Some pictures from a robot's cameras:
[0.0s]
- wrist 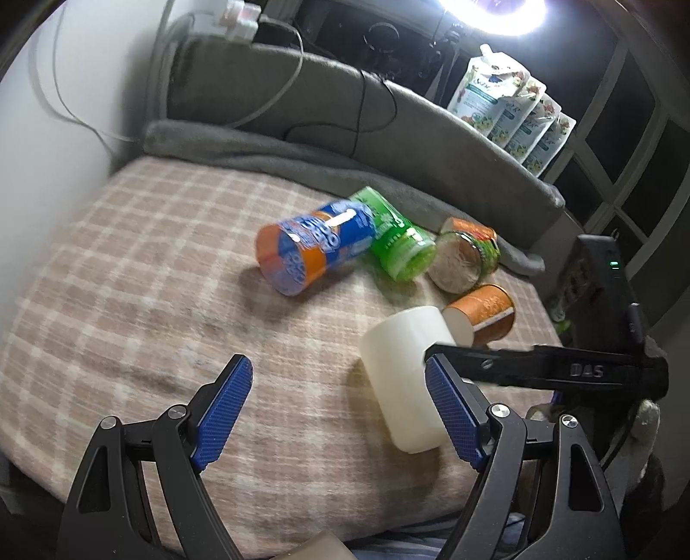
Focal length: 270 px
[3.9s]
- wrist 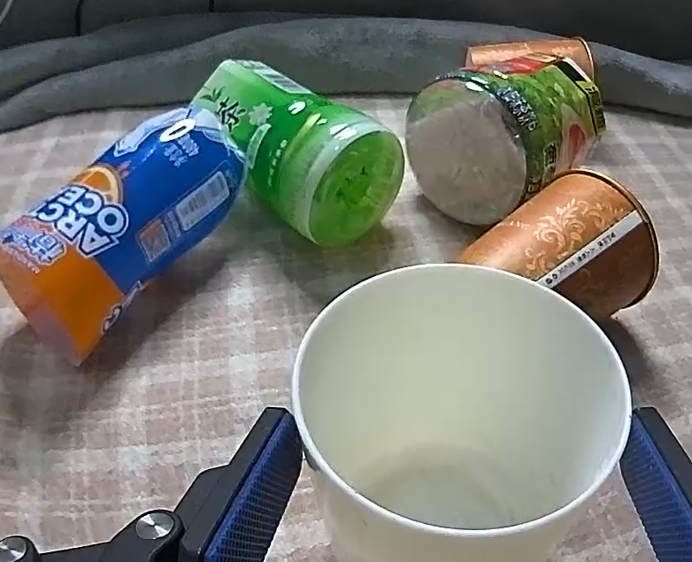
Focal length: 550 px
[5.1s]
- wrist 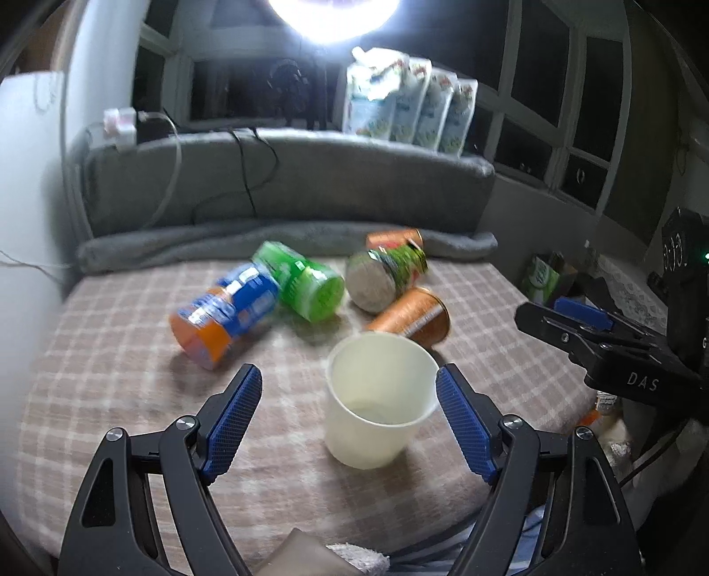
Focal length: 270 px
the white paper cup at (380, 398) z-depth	21.0 centimeters
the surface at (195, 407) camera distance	20.4 centimeters
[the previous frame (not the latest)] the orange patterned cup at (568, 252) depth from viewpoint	19.3 centimeters
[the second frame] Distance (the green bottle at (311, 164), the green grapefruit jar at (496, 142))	8.7 centimeters
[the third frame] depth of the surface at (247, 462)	17.6 centimeters
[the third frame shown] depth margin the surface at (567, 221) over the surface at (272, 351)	36.3 centimeters
